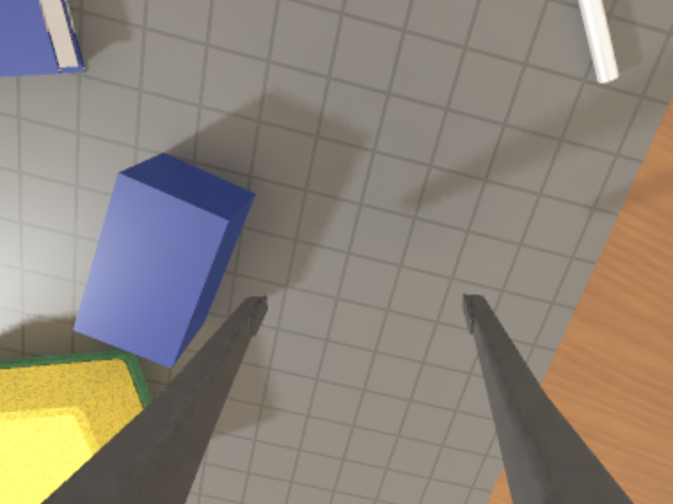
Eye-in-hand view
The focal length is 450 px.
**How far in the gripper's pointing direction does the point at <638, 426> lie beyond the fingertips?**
Around 0.026 m forward.

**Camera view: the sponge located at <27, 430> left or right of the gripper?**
Hmm, left.

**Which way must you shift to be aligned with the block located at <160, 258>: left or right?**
The answer is left.

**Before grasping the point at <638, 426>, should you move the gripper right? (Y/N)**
Y

